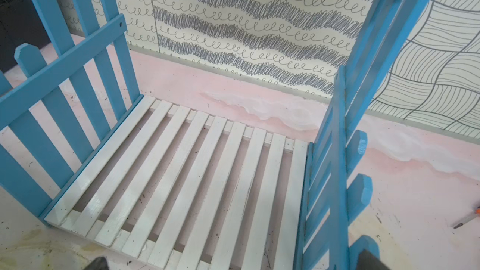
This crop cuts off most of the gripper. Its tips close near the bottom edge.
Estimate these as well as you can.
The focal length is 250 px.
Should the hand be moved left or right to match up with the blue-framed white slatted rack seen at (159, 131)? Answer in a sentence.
The lateral correction needed for the blue-framed white slatted rack is to the left.
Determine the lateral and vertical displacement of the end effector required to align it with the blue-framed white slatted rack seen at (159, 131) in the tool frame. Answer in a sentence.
The sideways and vertical offset from the gripper's axis to the blue-framed white slatted rack seen at (159, 131) is 11 cm to the left and 8 cm down.
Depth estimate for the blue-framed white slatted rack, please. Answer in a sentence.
The estimated depth of the blue-framed white slatted rack from the camera is 37 cm.
